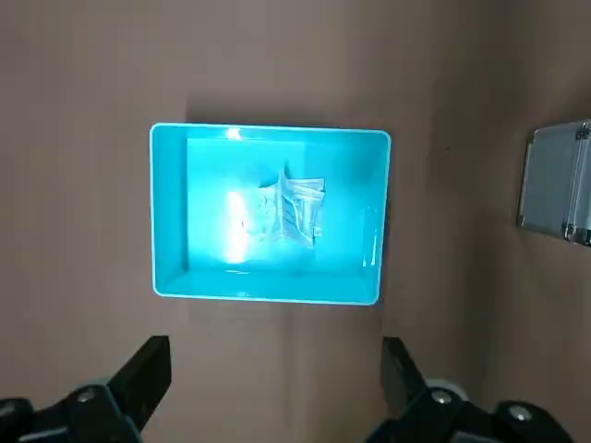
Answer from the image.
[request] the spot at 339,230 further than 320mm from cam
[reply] yes
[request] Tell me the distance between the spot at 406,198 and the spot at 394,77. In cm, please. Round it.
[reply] approx. 19cm
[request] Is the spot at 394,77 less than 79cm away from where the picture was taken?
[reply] yes
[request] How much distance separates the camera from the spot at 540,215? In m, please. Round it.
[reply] approx. 0.52m
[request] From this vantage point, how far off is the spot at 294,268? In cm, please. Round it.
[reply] approx. 60cm
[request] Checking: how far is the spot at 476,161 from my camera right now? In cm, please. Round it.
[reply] approx. 57cm
